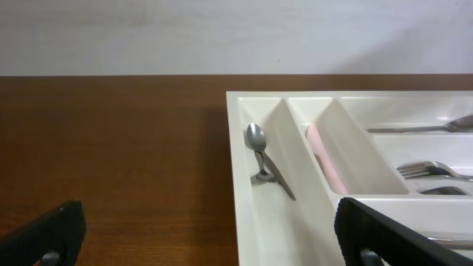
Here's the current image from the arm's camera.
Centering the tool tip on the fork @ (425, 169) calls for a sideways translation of 26.6 centimeters right.
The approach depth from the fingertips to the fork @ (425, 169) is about 19.8 centimeters.
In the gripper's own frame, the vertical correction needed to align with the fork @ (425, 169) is 12.8 centimeters down.
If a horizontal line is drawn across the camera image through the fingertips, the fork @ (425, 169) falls above it.
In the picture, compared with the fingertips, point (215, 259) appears lower.
